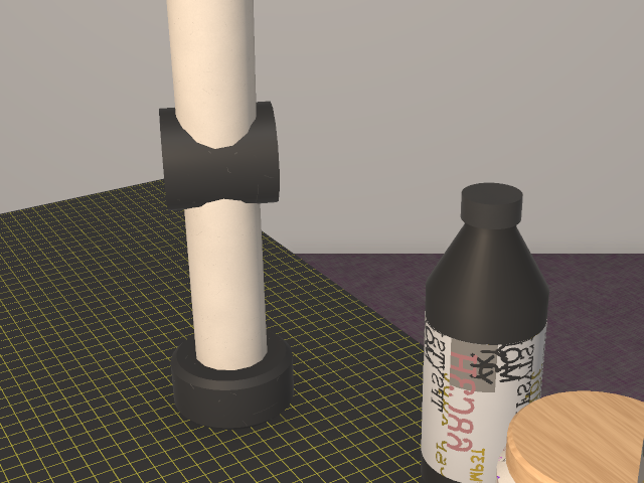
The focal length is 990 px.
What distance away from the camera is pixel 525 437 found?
0.416 meters

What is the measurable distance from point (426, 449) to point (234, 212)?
0.169 m

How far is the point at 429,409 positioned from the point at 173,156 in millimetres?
194

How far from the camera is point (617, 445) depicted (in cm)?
41.0

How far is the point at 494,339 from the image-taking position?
49.1cm

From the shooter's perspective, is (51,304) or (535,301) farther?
(51,304)

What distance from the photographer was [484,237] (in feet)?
1.606

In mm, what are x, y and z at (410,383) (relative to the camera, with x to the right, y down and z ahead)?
(58, 93, 648)

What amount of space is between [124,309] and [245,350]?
18.4cm

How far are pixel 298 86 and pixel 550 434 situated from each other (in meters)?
2.191

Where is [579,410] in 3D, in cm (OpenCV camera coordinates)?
(11.2, 7.3, 43.4)

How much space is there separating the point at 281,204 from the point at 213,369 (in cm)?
209.5

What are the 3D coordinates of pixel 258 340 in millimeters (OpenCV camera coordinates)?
(-39, 61, 602)

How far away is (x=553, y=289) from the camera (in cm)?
252.3

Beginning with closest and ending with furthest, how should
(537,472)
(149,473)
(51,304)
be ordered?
(537,472) < (149,473) < (51,304)

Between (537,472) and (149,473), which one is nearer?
(537,472)

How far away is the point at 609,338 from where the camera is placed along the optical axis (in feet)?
7.521

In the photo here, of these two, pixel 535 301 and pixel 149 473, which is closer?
pixel 535 301

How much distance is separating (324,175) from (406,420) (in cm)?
205.8

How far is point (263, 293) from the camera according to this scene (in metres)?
0.600

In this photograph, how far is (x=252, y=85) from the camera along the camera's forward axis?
1.743 ft

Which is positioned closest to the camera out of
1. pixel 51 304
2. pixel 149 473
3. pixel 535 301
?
pixel 535 301

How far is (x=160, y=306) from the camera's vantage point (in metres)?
0.752
